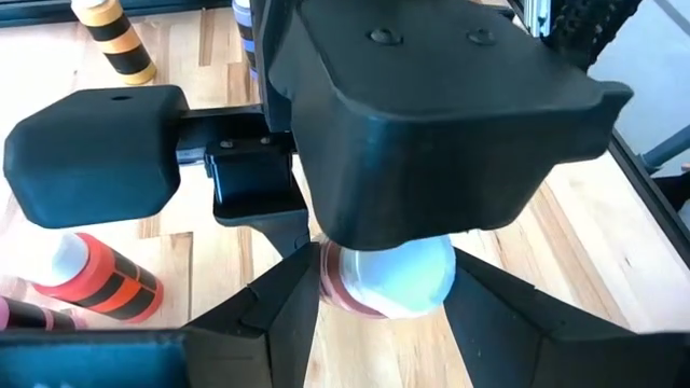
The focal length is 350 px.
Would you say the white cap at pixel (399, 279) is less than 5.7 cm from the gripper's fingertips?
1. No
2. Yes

2

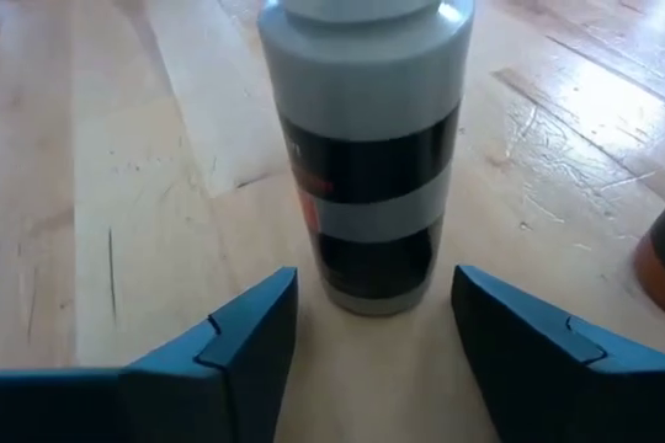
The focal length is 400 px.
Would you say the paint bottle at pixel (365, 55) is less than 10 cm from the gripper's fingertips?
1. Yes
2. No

1

